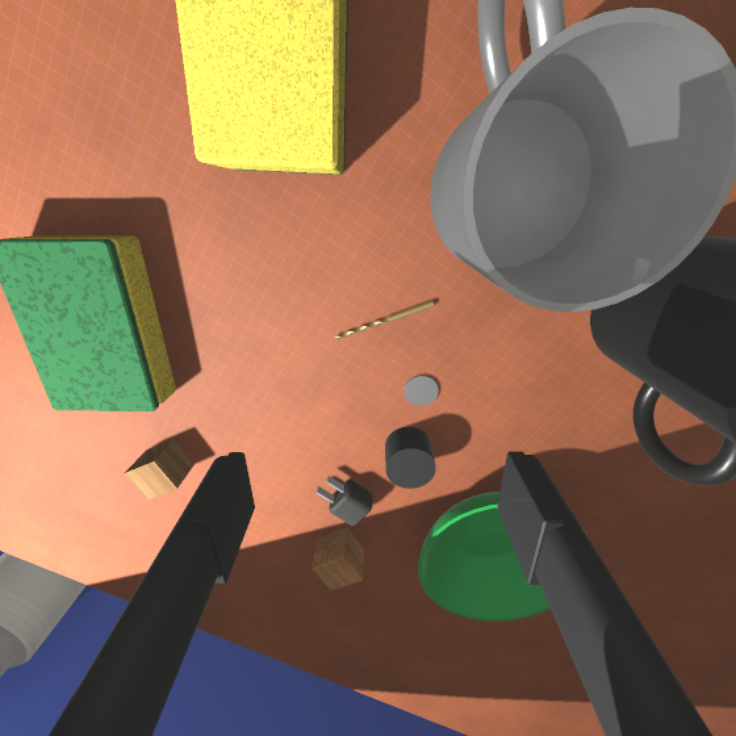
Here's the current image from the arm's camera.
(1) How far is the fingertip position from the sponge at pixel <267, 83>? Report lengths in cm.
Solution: 16.0
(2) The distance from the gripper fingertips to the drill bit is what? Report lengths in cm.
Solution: 11.2
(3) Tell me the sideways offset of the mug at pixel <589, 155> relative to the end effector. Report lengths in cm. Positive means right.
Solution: 10.6
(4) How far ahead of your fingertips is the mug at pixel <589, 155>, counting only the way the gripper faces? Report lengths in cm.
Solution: 10.7
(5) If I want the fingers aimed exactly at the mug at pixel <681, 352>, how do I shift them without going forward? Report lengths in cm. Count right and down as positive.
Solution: [12.8, -3.5]
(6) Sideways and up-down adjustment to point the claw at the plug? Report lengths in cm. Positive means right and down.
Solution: [-1.8, 10.0]
